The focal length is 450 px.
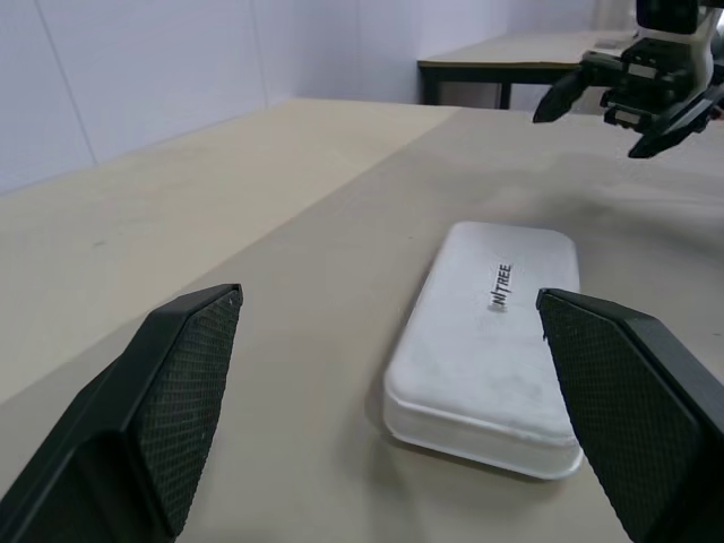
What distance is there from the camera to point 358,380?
228mm

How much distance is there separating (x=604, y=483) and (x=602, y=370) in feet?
0.063

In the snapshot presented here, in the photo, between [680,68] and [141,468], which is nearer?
[141,468]

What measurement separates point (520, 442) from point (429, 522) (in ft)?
0.151

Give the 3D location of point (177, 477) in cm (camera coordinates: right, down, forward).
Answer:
(-2.8, 3.1, 6.7)

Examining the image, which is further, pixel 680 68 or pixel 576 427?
pixel 680 68

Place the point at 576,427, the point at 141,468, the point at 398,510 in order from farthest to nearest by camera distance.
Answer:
the point at 398,510 > the point at 576,427 > the point at 141,468

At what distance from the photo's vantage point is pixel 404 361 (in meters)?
0.201

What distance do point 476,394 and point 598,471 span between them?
0.348 feet

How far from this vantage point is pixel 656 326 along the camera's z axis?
7.2 cm

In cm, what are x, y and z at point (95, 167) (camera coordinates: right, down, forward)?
(-38.8, -15.5, 63.9)

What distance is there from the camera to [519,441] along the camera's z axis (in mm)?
171

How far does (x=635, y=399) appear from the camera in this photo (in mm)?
68

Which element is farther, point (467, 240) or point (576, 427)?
point (467, 240)

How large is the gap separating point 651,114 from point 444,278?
0.708 feet

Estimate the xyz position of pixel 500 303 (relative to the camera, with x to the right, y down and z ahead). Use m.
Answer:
(0.074, 0.016, 0.238)

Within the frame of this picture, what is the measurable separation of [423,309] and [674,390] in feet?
0.575

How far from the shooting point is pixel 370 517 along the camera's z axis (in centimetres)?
16.5

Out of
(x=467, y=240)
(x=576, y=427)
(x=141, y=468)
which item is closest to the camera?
(x=141, y=468)

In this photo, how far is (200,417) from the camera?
0.076m

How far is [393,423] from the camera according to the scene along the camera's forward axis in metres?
0.194

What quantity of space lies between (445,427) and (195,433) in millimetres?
129

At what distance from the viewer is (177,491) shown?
0.067 meters
